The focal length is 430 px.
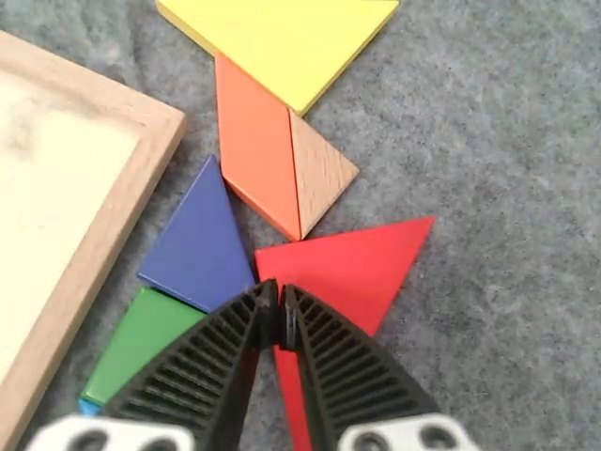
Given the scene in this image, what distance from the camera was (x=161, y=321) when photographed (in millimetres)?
131

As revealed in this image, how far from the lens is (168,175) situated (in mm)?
152

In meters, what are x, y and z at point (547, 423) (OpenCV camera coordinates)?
(0.090, 0.072, 0.152)

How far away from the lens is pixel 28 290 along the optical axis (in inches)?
5.23

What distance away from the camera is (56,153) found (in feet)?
0.47

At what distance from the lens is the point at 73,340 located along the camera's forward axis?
135mm

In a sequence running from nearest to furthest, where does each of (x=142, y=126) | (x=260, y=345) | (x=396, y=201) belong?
1. (x=260, y=345)
2. (x=142, y=126)
3. (x=396, y=201)

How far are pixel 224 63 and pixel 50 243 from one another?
86 millimetres

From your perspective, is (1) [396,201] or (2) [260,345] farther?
(1) [396,201]

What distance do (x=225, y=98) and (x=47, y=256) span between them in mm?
80

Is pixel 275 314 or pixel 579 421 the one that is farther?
pixel 579 421

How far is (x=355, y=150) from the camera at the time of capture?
16.7cm

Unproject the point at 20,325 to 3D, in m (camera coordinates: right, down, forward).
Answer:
(-0.084, 0.032, 0.130)

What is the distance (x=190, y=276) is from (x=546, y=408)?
13.5 cm

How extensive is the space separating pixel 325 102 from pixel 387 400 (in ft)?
0.39

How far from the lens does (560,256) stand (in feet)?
0.56

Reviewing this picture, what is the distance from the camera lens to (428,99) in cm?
17.8

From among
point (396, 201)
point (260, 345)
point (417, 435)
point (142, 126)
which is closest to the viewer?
point (417, 435)

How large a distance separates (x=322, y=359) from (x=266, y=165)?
0.252 feet

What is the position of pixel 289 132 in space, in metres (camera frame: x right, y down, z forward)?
(-0.002, -0.033, 0.156)

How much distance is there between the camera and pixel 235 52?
0.16m

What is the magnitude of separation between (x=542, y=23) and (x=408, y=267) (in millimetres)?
140
